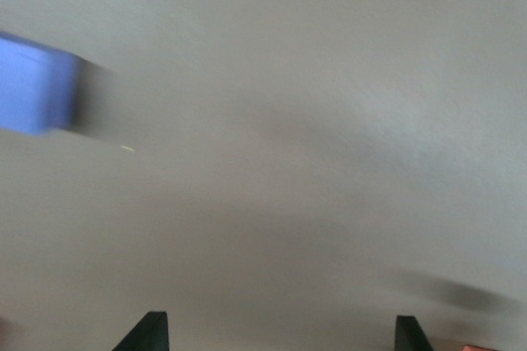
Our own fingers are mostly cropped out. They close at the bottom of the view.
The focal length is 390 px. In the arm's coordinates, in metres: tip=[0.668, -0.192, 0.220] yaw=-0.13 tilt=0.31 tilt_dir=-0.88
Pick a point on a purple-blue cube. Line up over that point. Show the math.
Purple-blue cube: at (30, 77)
Spot straight below the gripper: (242, 189)
Gap right in the image ≈ -0.139 m
Gap up in the image ≈ 0.110 m
Image right, in the arm's axes = (cos(yaw), sin(yaw)) = (cos(-0.13), sin(-0.13)) = (0.992, -0.130)
Image up, in the arm's axes = (-sin(yaw), cos(yaw)) = (0.130, 0.992)
Move = gap right * image right + gap up * image up = -0.139 * (0.992, -0.130) + 0.110 * (0.130, 0.992) = (-0.124, 0.127) m
Target = tip + move = (0.668, -0.192) + (-0.124, 0.127) = (0.544, -0.065) m
Distance to move = sqrt((-0.124)^2 + 0.127^2) = 0.177 m
Lined up already (within 0.02 m)? 0.177 >= 0.02, so no
